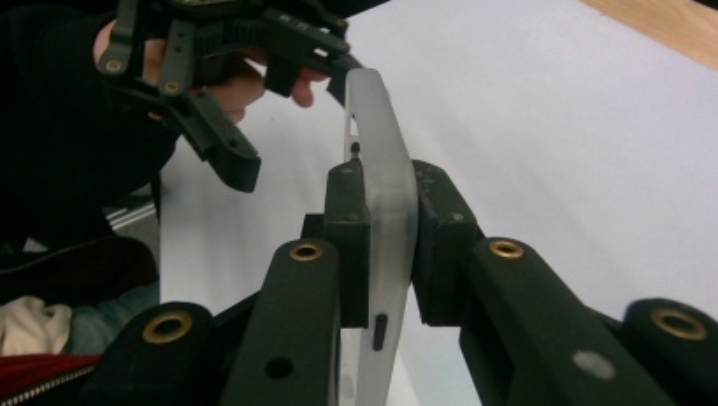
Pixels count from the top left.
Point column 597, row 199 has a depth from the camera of 0.273 metres.
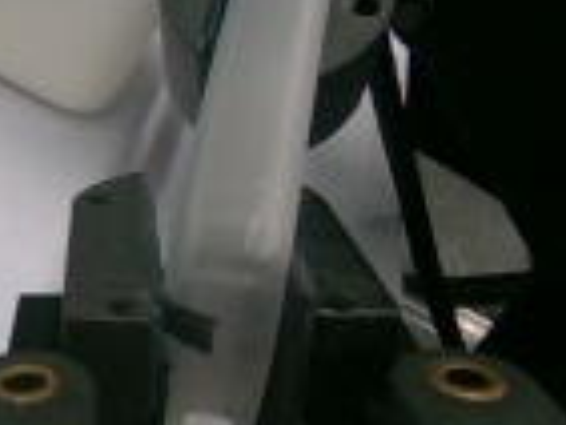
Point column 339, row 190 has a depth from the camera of 0.390 metres.
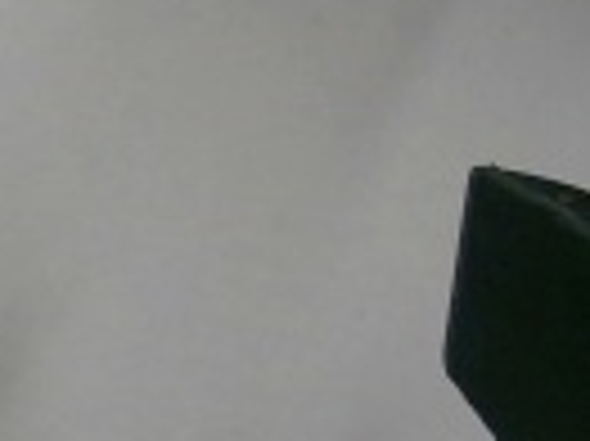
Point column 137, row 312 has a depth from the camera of 0.181 metres.
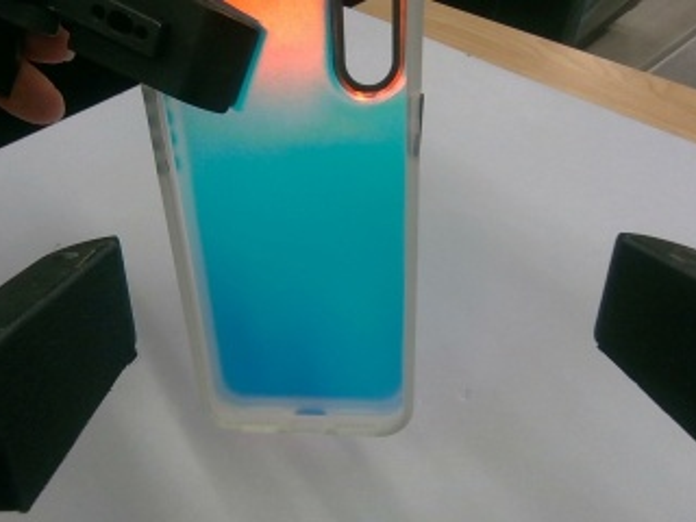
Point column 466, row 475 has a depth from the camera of 0.205 metres.
